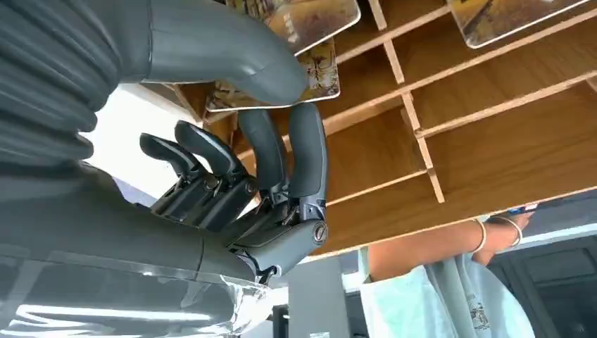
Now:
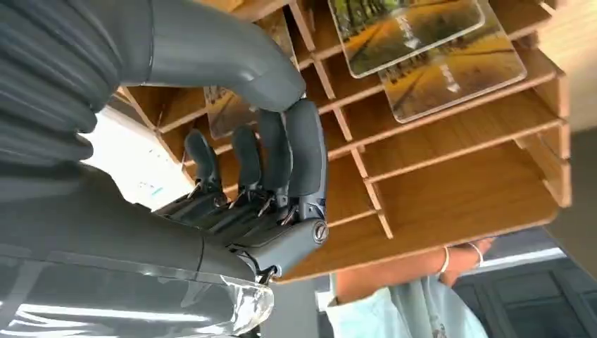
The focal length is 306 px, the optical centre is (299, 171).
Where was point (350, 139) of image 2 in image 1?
[401, 82]
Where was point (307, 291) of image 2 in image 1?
[333, 270]
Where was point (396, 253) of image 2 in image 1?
[452, 217]
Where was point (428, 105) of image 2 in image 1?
[514, 23]
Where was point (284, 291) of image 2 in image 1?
[310, 270]
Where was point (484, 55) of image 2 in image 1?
out of view
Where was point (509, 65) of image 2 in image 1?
out of view
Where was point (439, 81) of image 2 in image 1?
out of view
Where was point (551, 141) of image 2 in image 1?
out of view
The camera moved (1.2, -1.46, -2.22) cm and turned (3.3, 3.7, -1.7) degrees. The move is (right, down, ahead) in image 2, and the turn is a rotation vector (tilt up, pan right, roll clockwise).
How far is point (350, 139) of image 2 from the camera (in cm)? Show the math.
In image 1: (401, 82)
Lens distortion: small
Without the rotation = (401, 82) rotated by (-3.3, -3.7, 1.7) degrees = (380, 105)
Shift in y = 105 - 139 = -34 px
Pixels from centre = 105 - 171 = -66 px
Depth = (focal length * move down - pixels from centre * move ahead) / shift = (306 * (-1.46) - (-66) * (-2.22)) / (-34) = (-446.76 - 146.52) / (-34) = -593.28 / (-34) = 17.4 cm
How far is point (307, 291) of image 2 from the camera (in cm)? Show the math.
In image 1: (333, 270)
Lens distortion: small
Without the rotation = (333, 270) rotated by (-3.3, -3.7, 1.7) degrees = (310, 290)
Shift in x = 310 - 307 = 3 px, too small to triangulate
Estimated depth ≈ 112.1 cm
